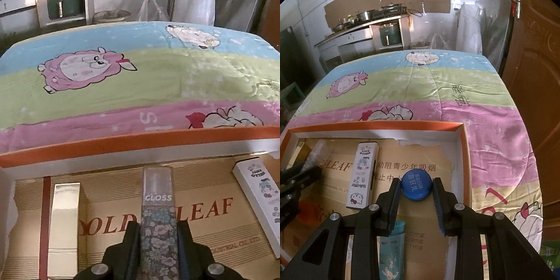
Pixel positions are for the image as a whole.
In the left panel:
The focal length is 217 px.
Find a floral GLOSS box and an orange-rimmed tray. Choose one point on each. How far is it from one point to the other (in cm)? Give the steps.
Floral GLOSS box: pixel (158, 232), depth ≈ 11.1 cm
Orange-rimmed tray: pixel (126, 142), depth ≈ 13.7 cm
Offset in the image plane ≈ 5.4 cm
Depth offset = 13.7 - 11.1 = 2.6 cm
Distance = sqrt(offset in the image plane^2 + depth offset^2) = sqrt(5.4^2 + 2.6^2) = 6.0 cm
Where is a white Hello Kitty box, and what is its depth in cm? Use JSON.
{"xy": [269, 207], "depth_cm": 13.2}
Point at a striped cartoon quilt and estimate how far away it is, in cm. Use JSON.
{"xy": [144, 83], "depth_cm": 22.0}
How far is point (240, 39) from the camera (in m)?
0.342
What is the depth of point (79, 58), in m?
0.252
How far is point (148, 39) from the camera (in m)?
0.290
